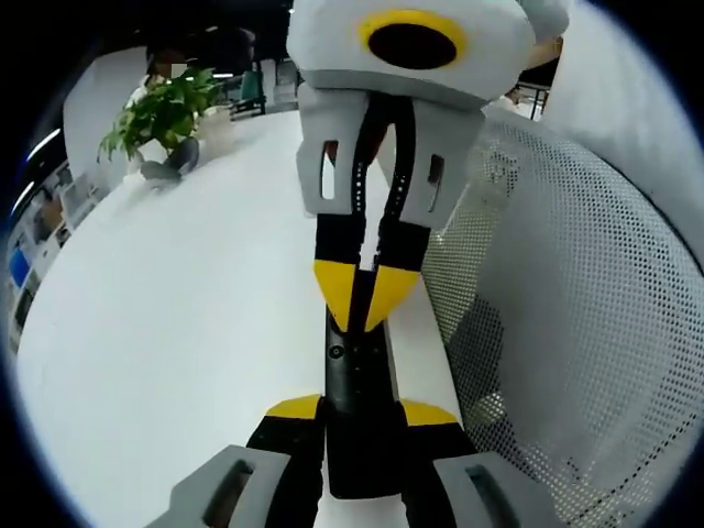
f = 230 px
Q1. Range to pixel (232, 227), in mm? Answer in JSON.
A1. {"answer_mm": 246}

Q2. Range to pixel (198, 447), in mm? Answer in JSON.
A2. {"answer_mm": 93}

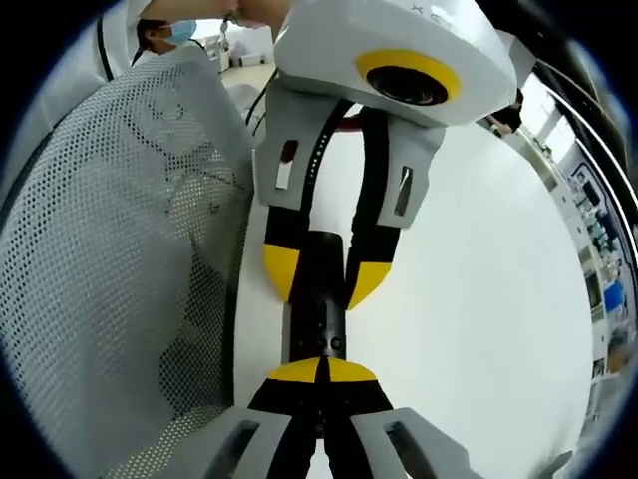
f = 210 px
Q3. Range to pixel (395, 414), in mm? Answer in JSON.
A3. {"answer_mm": 51}

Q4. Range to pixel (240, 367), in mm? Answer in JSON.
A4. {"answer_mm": 129}

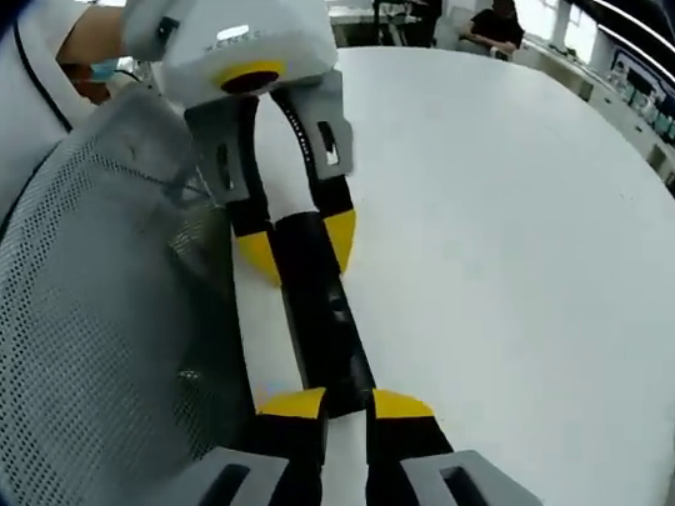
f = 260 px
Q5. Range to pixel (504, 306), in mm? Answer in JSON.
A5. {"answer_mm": 172}

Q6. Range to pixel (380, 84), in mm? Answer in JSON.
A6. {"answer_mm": 394}

